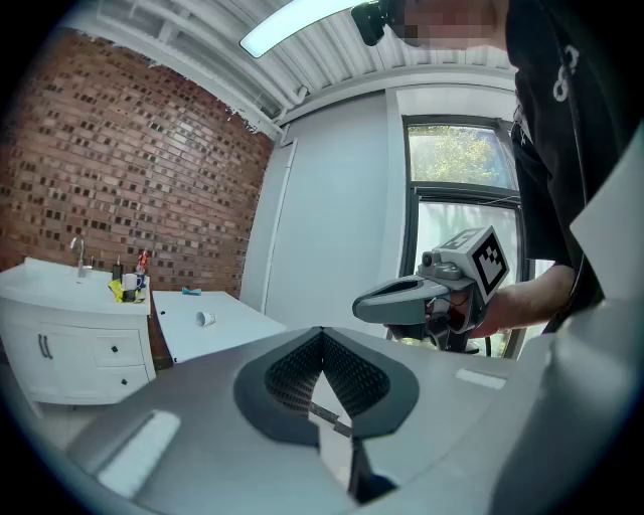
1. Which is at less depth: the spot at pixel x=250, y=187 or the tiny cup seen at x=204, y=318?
the tiny cup seen at x=204, y=318
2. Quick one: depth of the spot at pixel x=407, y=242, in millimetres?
941 millimetres
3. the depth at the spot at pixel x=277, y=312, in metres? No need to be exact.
1.16 metres
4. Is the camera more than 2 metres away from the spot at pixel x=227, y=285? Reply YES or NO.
NO
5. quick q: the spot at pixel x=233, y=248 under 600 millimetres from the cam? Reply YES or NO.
NO
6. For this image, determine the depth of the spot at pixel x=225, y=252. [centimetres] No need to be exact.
129 centimetres
